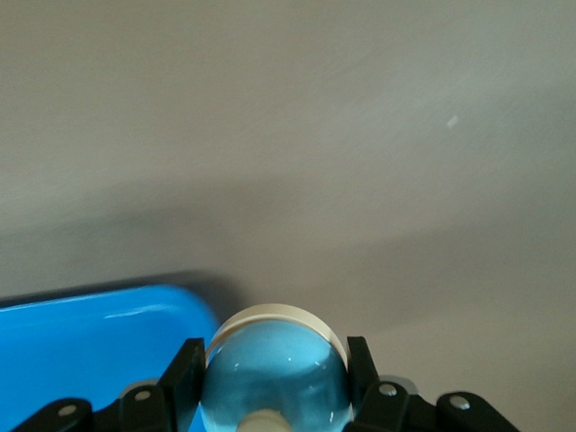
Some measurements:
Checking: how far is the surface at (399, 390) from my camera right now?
11.1 centimeters
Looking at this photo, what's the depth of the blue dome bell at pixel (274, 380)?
12.9 centimeters
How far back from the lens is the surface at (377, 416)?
9.8 centimeters
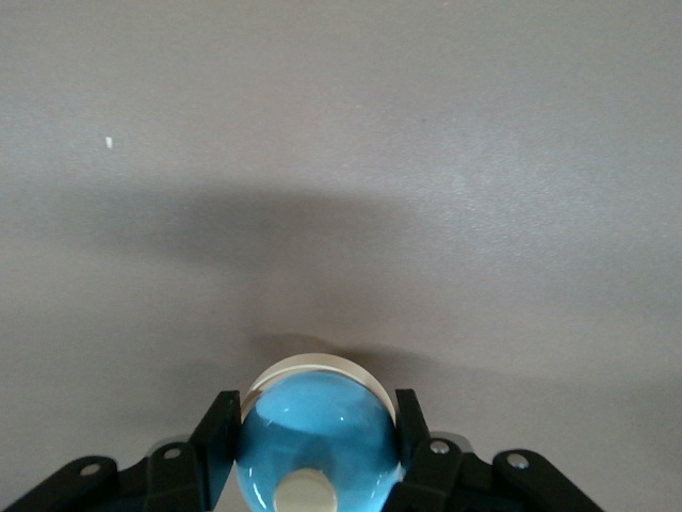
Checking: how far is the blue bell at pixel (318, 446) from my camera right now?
12.8 centimeters
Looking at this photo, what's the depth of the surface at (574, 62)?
16.7 centimeters
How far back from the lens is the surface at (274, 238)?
18.3 centimeters
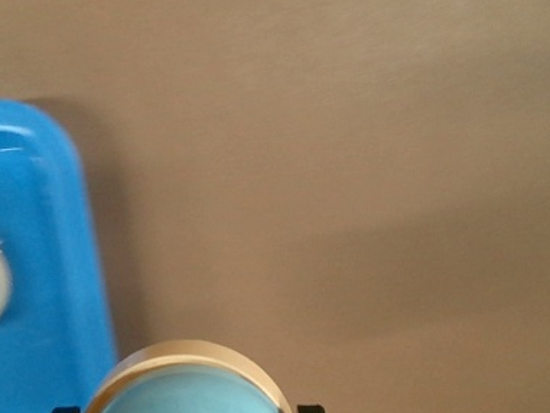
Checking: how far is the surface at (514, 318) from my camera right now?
34.4 centimeters
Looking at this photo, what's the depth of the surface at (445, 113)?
31.6 centimeters
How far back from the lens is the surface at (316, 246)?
31.5 centimeters
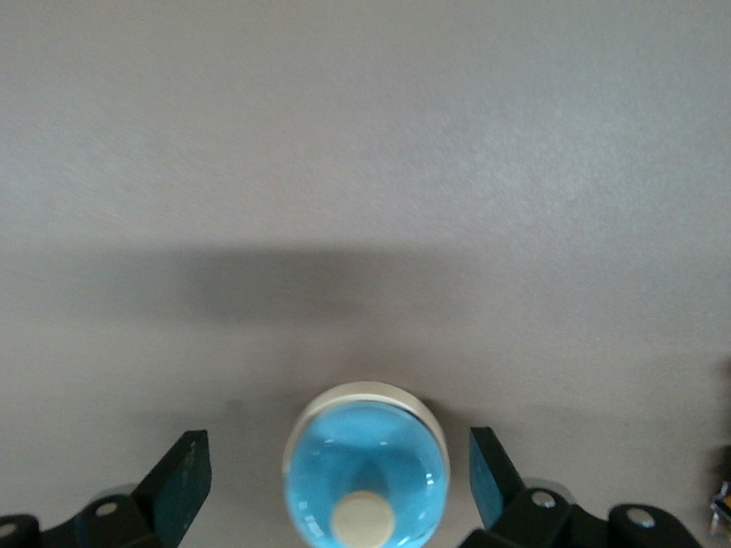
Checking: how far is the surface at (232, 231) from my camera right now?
17.3 centimeters
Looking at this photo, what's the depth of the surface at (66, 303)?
18.2 centimeters
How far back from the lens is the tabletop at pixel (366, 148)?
16.5 centimeters
